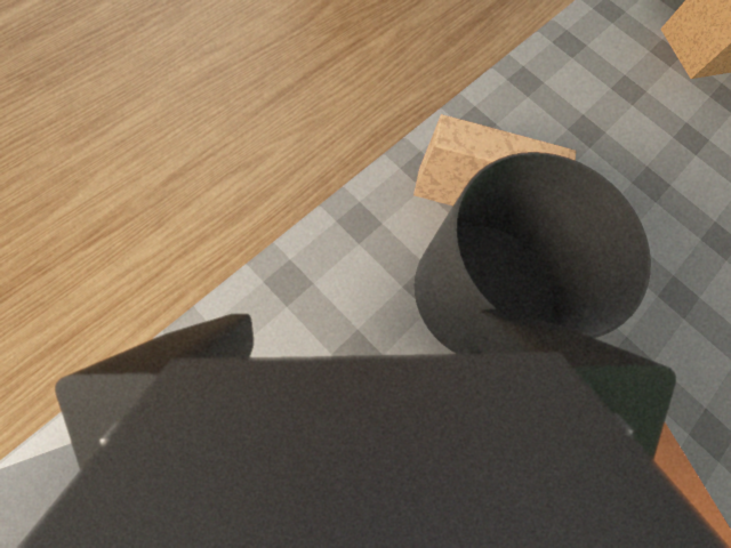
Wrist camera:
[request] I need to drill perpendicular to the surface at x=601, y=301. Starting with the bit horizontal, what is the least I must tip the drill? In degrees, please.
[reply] 0 degrees
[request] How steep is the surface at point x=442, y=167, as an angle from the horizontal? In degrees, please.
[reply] 90 degrees
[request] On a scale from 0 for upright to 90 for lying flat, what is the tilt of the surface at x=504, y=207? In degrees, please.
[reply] 0 degrees
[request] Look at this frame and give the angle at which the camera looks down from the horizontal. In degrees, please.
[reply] 71 degrees
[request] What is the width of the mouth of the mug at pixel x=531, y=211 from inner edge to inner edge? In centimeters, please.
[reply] 7.3cm
